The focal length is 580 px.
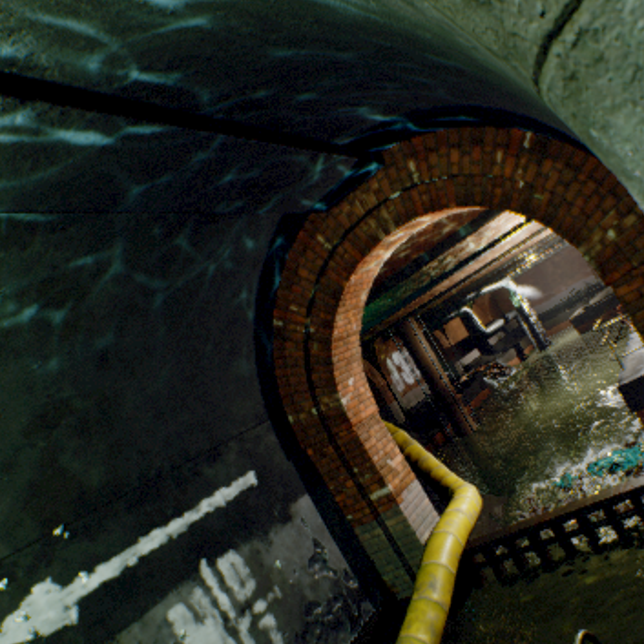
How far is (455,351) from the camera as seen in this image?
37444 millimetres

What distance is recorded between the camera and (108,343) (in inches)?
190

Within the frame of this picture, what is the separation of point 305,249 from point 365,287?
926 millimetres

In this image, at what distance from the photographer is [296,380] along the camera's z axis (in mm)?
6793

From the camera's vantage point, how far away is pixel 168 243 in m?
4.88

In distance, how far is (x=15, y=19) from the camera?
7.93 feet

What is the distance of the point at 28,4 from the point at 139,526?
3.84 m

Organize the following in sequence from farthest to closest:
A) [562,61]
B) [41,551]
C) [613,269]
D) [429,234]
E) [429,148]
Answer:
1. [429,234]
2. [429,148]
3. [613,269]
4. [41,551]
5. [562,61]

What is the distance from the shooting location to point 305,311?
6582 millimetres

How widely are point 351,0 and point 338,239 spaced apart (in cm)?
437

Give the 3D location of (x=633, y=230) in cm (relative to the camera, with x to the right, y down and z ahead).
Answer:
(264, -75, 477)

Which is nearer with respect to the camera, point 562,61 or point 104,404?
point 562,61

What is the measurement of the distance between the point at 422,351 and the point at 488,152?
19.9 metres

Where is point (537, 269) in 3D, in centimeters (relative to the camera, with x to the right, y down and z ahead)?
(1823, -426, 4811)

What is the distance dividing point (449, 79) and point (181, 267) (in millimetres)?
2884

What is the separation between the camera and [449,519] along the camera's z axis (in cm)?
660

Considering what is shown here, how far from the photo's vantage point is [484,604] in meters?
6.14

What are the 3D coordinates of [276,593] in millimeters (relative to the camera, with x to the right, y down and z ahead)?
(-440, 2706, 5565)

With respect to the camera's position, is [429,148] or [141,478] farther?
[429,148]

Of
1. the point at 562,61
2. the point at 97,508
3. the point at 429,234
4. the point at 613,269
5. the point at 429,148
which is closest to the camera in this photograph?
the point at 562,61

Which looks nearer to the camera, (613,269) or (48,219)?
(48,219)

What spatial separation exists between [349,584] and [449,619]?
1.21 meters

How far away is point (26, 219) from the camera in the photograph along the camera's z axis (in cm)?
372
